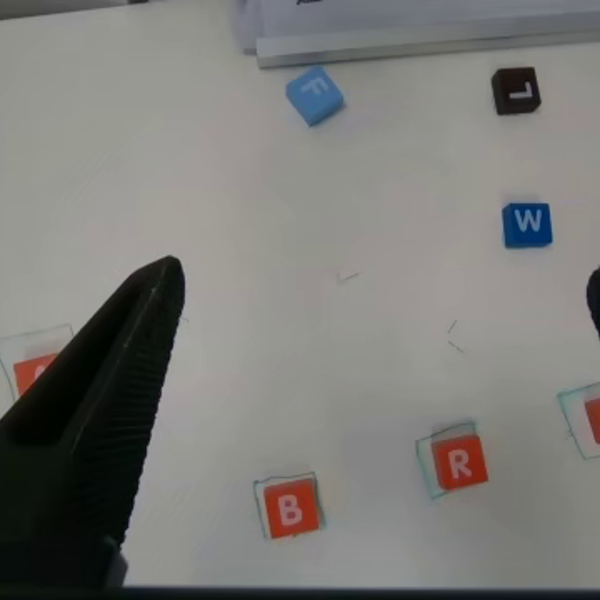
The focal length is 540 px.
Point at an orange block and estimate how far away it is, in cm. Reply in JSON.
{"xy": [455, 452], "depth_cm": 34.5}
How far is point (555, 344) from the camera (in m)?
0.382
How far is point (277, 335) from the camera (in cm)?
36.0
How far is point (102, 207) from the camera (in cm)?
36.1
